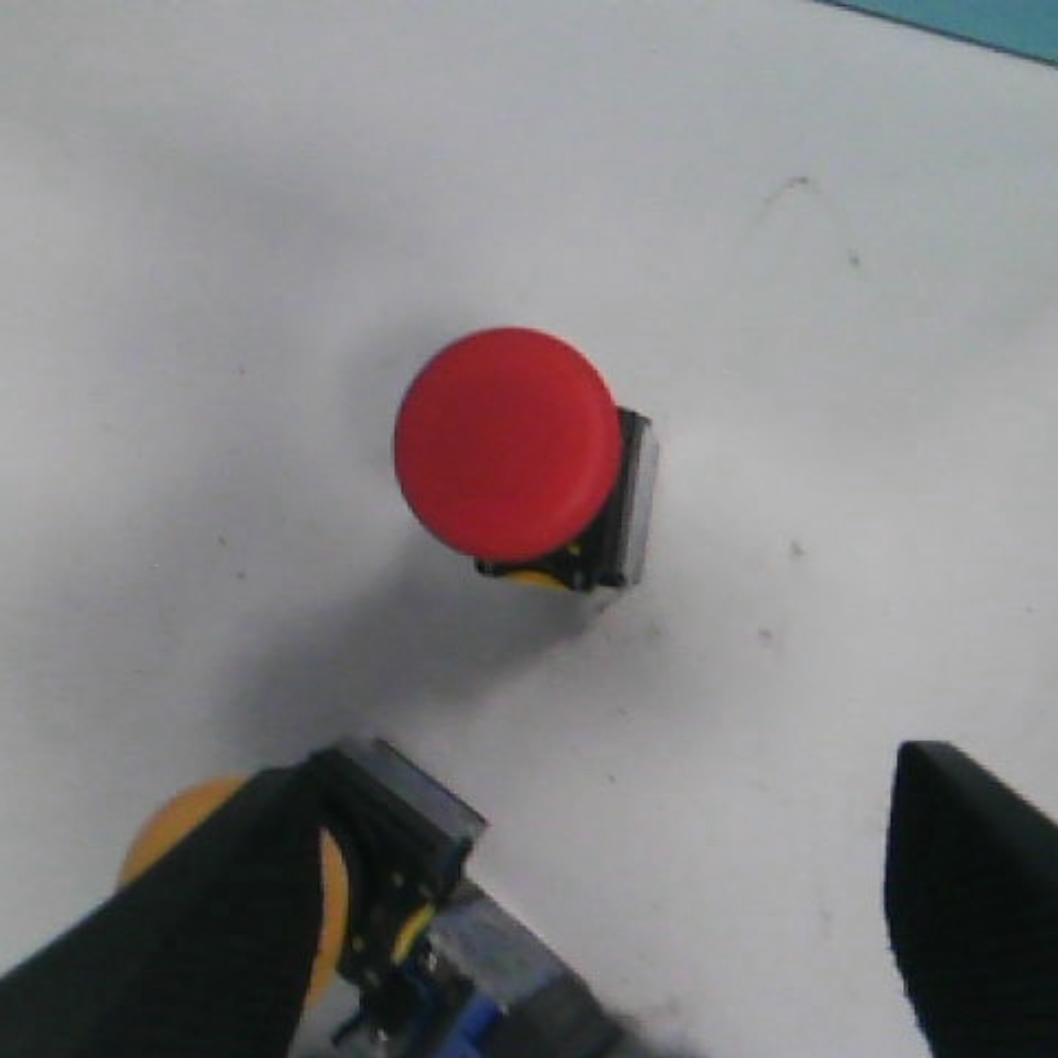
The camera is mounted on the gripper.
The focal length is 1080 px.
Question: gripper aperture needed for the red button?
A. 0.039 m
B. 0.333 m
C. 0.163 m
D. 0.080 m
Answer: A. 0.039 m

